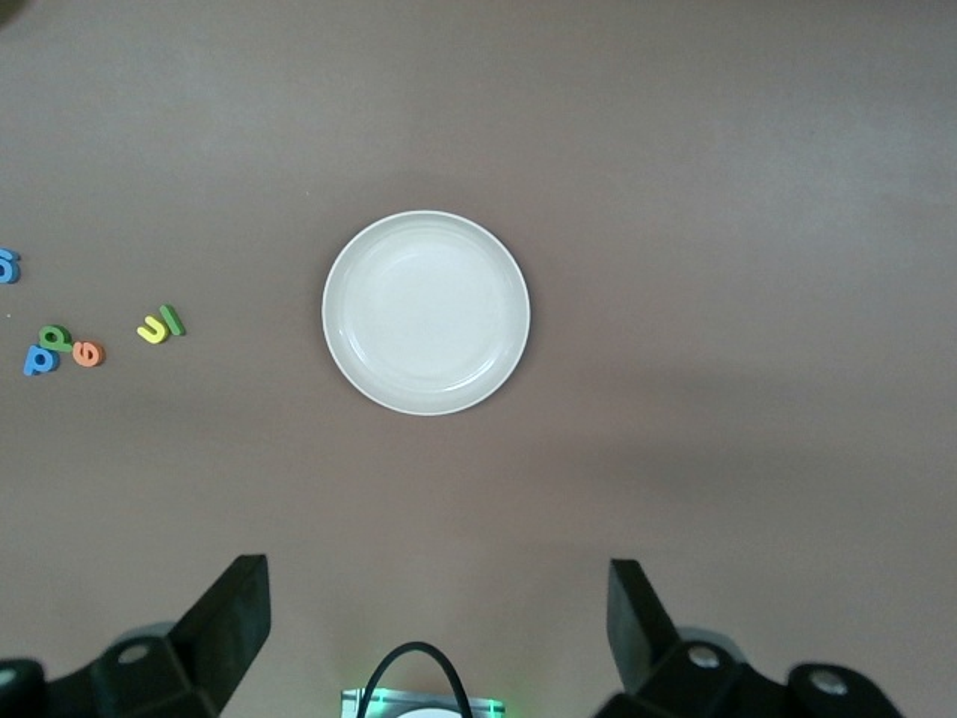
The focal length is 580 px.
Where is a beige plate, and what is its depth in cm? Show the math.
Position in the image: (425, 311)
Edges: (322, 313), (530, 313)
Size in pixels = 530 - 322 = 208 px
Real size: about 19.9 cm
Distance from the camera = focal length * real size / size in pixels = 580 * 19.9 / 208 = 55.5 cm
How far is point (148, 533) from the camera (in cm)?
63.5
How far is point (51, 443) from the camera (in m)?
0.608
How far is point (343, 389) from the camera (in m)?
0.597
